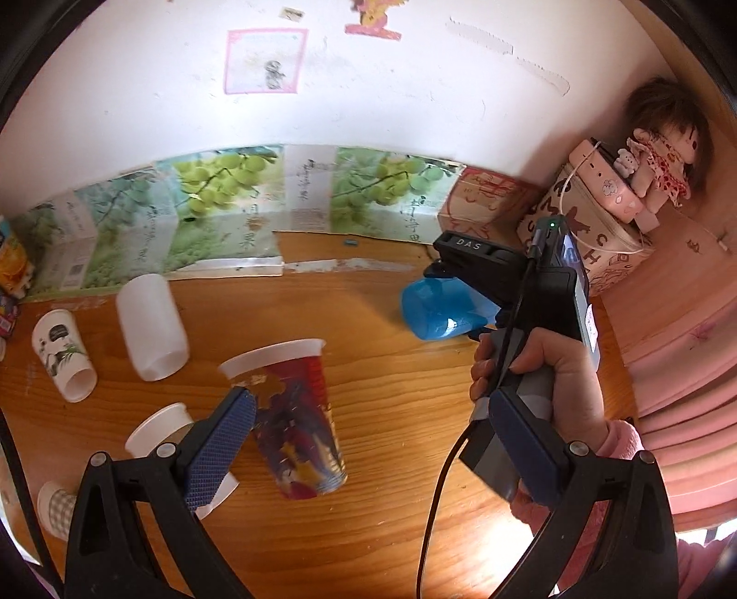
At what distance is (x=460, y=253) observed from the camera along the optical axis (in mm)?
200

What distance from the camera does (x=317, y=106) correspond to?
0.736 feet

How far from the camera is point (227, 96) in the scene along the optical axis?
0.620 ft

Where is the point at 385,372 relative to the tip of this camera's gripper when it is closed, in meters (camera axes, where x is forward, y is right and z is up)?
(0.148, 0.017, -0.030)

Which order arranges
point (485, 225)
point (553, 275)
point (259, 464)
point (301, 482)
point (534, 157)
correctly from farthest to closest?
1. point (485, 225)
2. point (534, 157)
3. point (259, 464)
4. point (301, 482)
5. point (553, 275)

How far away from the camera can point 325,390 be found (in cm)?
20.7

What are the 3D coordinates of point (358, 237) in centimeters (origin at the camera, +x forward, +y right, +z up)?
(34.8, -1.3, 8.8)

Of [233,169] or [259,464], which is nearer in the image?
[259,464]

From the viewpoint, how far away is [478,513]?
224 millimetres

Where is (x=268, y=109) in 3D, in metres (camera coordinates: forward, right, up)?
(0.215, -0.098, 0.194)

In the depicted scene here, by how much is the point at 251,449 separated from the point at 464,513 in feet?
0.724

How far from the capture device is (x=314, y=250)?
1.069 feet

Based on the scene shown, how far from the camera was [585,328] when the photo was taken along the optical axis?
0.127 m

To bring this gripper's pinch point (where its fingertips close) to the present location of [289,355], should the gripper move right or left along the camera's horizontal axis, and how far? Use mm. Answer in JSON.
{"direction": "left", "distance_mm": 54}

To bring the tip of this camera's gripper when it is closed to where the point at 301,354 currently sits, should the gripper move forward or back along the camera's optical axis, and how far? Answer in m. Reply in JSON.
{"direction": "forward", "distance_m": 0.062}

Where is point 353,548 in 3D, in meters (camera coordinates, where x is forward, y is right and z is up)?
(0.191, -0.014, -0.222)

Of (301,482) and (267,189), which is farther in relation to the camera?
(267,189)

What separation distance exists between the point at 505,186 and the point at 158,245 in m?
0.480

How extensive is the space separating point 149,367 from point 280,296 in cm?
15.6

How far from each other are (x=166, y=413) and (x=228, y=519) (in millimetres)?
116

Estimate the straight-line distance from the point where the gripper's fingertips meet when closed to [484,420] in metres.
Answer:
0.069

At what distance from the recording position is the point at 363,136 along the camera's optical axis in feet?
0.868

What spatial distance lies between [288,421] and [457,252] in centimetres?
17.1

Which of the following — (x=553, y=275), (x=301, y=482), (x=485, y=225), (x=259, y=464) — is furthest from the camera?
(x=485, y=225)

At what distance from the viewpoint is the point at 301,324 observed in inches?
11.12
